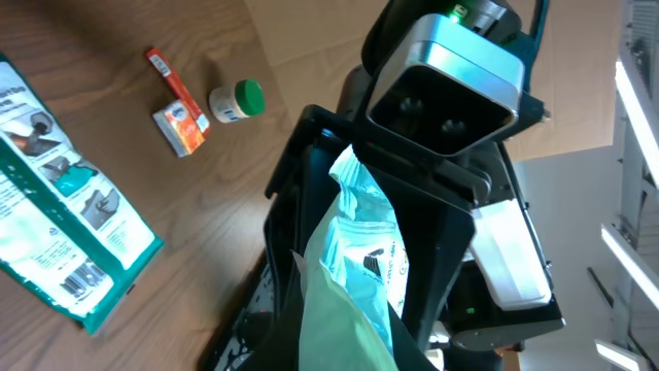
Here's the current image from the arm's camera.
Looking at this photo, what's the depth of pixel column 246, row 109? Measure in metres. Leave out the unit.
0.610
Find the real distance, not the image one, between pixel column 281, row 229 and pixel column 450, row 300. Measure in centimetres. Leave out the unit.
33.2
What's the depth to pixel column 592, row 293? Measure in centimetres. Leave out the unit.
399.2
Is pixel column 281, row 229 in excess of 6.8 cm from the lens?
yes
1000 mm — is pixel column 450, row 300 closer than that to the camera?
yes
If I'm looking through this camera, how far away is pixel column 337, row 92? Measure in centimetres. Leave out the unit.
91.7
